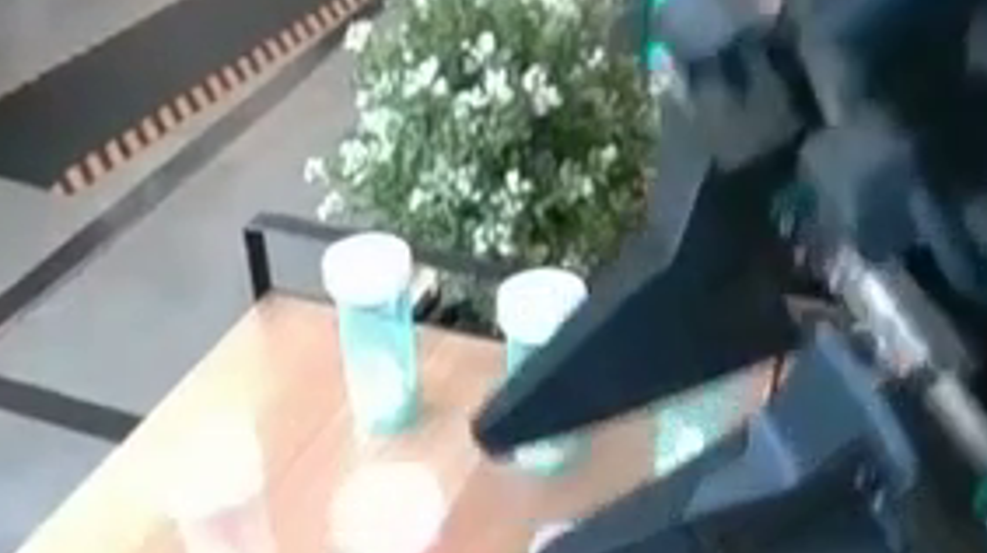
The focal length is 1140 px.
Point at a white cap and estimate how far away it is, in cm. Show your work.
Location: (369, 260)
Edge pixels: (323, 269), (411, 269)
Span in the image = 411 - 323 = 88 px
True span ≈ 2.7 cm
Depth = focal length * true span / span in the image = 1140 * 2.7 / 88 = 35.0 cm
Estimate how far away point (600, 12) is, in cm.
50.5
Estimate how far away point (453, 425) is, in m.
0.382
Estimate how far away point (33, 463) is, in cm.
178.0
